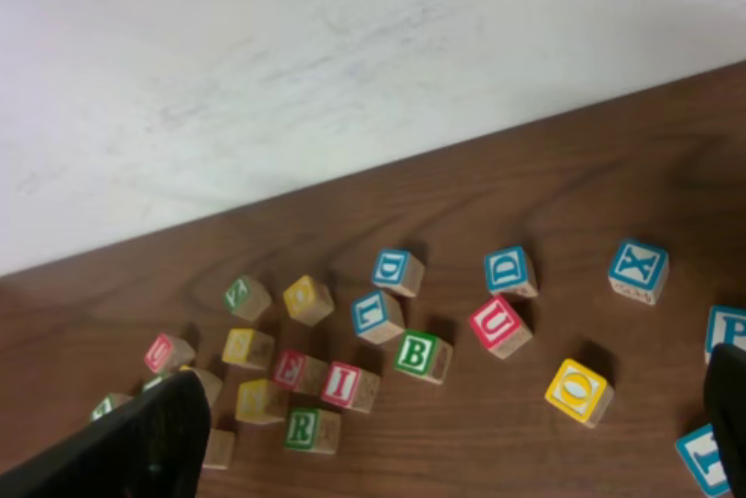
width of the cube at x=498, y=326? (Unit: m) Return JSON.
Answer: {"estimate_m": 0.031}
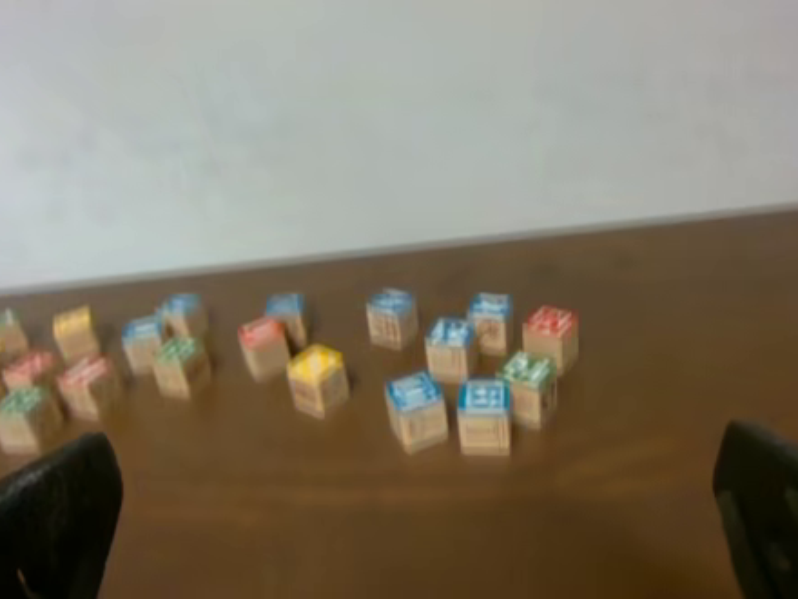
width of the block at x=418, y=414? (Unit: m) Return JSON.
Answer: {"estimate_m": 0.033}
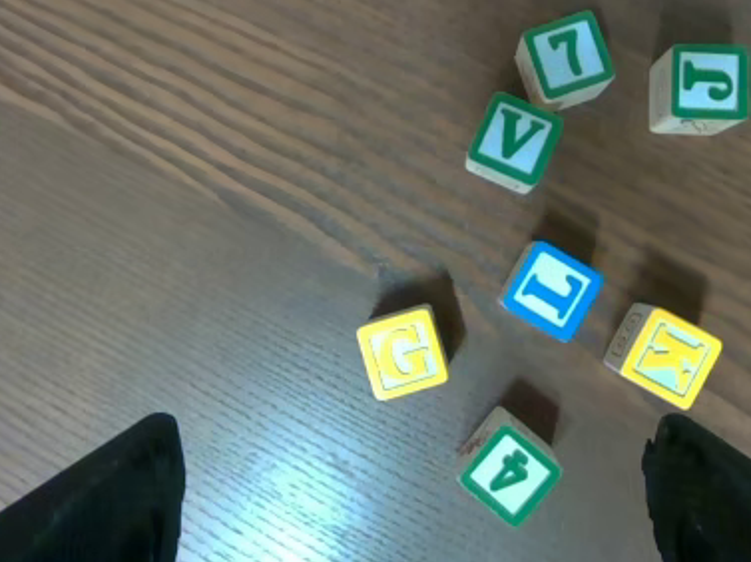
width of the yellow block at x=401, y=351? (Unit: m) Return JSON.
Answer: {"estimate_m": 0.031}
